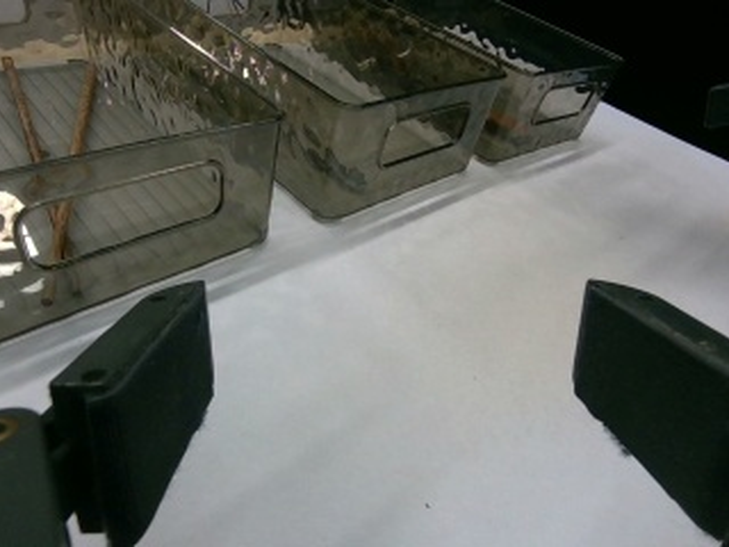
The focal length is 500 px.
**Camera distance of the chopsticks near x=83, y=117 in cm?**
31.7 centimetres

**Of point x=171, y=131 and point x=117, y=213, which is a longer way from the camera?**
Point x=171, y=131

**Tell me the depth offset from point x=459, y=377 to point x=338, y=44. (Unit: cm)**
23.0 centimetres

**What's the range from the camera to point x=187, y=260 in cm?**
24.1 centimetres

